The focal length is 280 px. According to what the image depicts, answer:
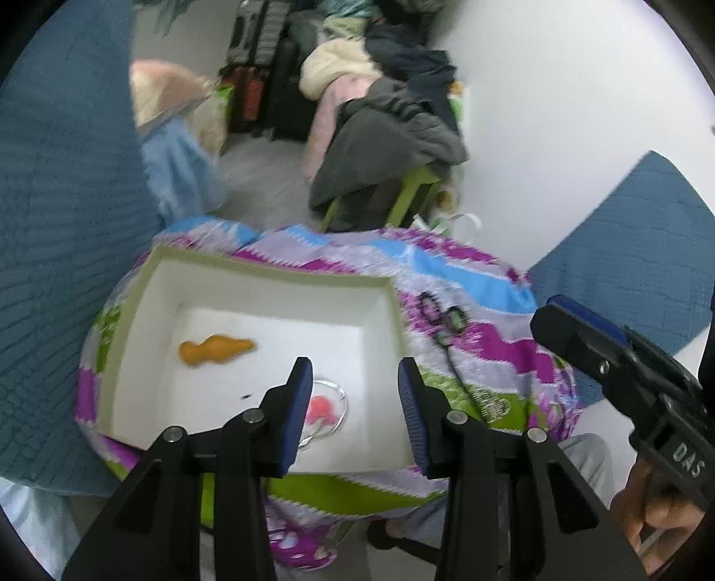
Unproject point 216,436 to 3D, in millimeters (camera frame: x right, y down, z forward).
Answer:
(-42, 43, 67)

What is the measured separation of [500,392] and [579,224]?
1.452ft

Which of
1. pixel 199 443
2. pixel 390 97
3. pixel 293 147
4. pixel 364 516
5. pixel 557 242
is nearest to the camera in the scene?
pixel 199 443

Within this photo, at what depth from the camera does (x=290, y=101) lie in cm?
113.8

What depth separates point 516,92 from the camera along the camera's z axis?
0.577 meters

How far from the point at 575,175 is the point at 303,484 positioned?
2.585ft

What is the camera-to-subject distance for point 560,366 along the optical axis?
0.426 meters

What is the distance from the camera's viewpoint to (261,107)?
1202 millimetres

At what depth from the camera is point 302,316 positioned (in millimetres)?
318

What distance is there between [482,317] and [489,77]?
0.900 m

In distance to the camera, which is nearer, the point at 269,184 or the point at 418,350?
the point at 418,350

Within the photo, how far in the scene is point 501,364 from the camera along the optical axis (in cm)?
38.7

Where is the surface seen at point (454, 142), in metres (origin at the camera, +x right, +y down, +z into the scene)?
(0.274, -0.418, 0.637)

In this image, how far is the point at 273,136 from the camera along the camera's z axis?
1.327 meters

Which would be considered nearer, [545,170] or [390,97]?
[545,170]

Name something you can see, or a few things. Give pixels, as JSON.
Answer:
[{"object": "silver ring", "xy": [342, 398]}]

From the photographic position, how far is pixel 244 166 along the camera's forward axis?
1.147 metres

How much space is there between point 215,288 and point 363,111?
0.714m
